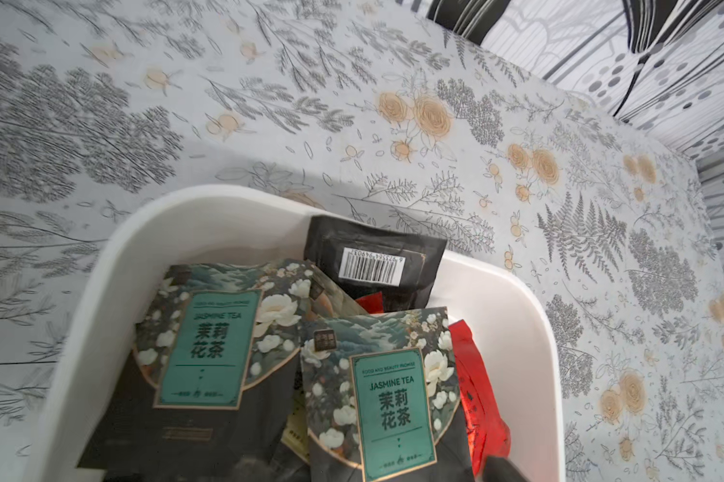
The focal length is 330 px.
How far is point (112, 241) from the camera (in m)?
0.122
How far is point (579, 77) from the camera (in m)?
0.396
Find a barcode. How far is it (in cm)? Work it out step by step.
Location: (371, 263)
Endpoints: (340, 262), (402, 272)
Apparent span = √((402 − 340)² + (272 − 262)²) = 63 px
Physical span ≈ 3.4 cm
Distance from the camera = focal length × physical span / apparent span = 330 × 3.4 / 63 = 17.8 cm
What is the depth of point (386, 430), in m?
0.146
